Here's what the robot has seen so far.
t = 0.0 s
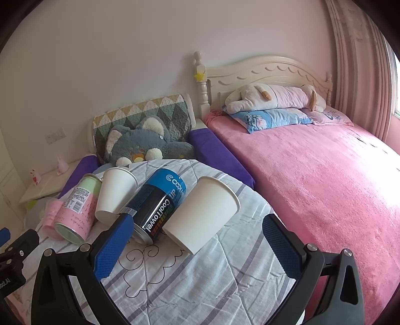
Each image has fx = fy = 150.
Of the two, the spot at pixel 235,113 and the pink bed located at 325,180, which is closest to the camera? The pink bed located at 325,180.
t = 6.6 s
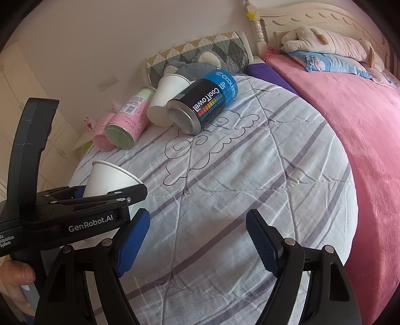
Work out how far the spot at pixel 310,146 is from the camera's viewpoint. About 140 millimeters.
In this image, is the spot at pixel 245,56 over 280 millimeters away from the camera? Yes.
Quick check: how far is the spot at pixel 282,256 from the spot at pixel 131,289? About 143 millimeters.
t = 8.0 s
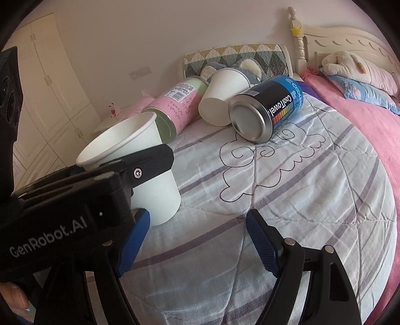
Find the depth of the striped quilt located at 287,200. About 116 millimeters.
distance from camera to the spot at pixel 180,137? About 233 millimeters.
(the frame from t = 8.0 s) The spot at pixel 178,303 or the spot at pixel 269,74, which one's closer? The spot at pixel 178,303.
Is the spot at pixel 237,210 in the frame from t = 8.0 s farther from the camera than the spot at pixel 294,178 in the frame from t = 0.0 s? No.
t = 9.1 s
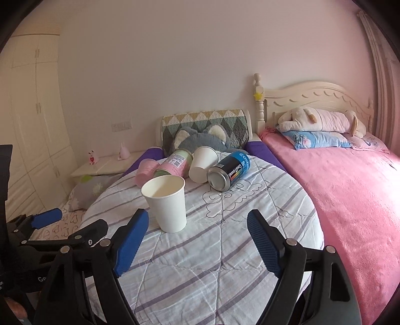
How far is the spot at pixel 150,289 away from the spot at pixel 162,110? About 1339 millimeters.
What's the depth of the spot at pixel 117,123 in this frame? About 1366 millimeters.
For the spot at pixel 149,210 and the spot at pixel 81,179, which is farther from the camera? The spot at pixel 81,179.
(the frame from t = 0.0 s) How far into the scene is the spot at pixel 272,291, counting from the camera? About 120 millimeters.
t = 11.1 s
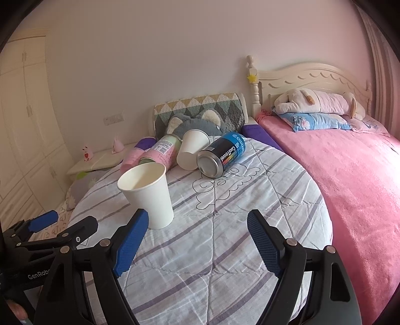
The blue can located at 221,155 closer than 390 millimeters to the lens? Yes.
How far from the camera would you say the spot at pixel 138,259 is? About 177 millimeters.
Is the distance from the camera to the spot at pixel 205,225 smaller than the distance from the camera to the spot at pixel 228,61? Yes.
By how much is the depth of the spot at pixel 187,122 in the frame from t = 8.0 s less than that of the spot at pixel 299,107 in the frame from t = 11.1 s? 617 millimeters.
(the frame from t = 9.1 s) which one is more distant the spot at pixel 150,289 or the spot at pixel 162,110 The spot at pixel 162,110.
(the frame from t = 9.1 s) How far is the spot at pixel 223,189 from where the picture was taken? About 339 millimeters.
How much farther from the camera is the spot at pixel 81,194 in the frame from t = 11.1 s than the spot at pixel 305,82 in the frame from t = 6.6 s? 506 millimeters.
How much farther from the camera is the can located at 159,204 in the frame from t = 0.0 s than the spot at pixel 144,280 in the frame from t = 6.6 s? 86 millimeters.
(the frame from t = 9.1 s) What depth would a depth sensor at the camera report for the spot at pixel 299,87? About 976 millimeters.
